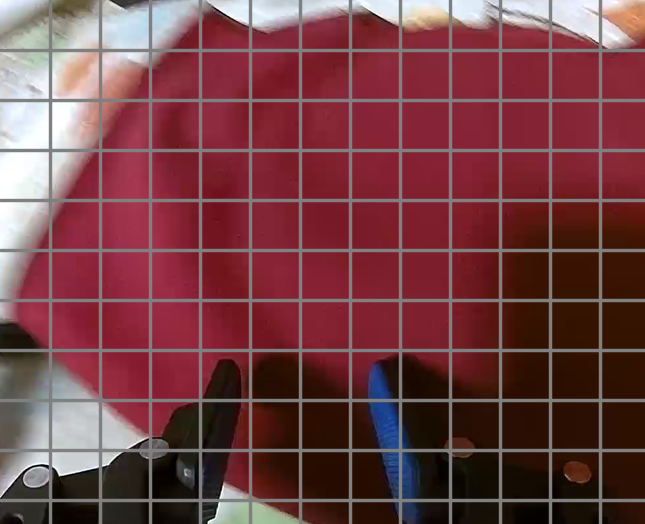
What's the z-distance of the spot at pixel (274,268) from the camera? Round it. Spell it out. Six inches.
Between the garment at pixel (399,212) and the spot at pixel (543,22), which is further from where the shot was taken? The spot at pixel (543,22).
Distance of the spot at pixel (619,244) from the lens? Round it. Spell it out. Five inches.
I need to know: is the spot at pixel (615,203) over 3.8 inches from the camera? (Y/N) Y.
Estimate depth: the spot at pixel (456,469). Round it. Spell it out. Three inches.
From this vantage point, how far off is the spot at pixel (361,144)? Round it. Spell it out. Seven inches.
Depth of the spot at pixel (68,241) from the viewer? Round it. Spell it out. Seven inches.
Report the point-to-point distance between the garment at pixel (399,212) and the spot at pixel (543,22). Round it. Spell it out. Seven inches.
